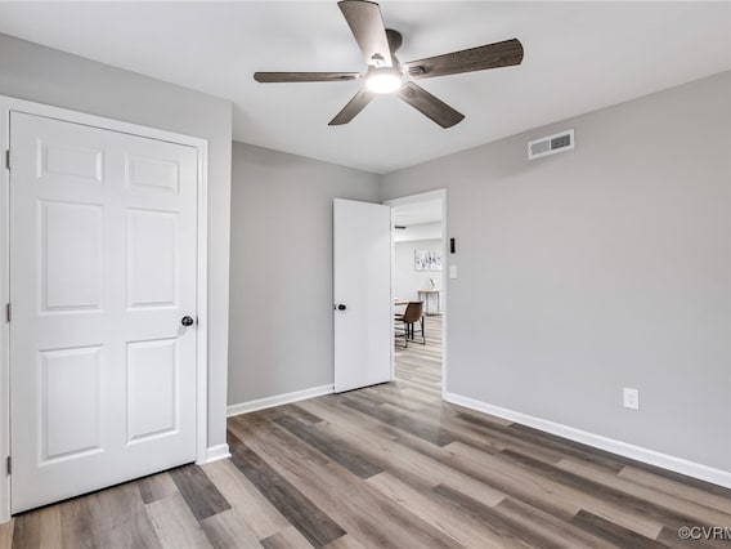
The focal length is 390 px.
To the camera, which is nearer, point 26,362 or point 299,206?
point 26,362

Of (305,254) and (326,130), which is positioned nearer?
(326,130)

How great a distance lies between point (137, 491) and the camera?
7.06 ft

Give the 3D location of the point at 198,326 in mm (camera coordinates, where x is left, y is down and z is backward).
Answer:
(1099, 342, -2485)

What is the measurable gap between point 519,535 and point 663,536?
0.68 metres

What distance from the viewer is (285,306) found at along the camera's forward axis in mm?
3782

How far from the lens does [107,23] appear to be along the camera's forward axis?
6.03ft

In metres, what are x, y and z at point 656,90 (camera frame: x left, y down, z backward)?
(-1.91, -1.21, -2.63)

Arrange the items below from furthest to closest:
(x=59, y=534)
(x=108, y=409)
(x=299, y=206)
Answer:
(x=299, y=206), (x=108, y=409), (x=59, y=534)

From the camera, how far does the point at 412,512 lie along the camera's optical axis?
2.05 meters

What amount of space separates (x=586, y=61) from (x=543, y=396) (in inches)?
94.9

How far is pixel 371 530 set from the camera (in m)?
1.90

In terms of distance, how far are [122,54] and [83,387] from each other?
6.12ft

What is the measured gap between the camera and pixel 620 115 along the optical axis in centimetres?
280

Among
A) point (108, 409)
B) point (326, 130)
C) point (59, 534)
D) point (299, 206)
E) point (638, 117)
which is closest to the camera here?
point (59, 534)

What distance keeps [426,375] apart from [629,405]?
2.35m

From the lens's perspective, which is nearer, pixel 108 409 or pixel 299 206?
pixel 108 409

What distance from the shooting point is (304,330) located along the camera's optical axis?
3.92m

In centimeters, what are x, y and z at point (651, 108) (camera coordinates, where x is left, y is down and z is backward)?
(-191, -111, -268)

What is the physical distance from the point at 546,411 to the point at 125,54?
3.81m

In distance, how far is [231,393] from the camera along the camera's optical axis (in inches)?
134

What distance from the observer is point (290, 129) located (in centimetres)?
318

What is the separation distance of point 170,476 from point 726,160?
3876 mm
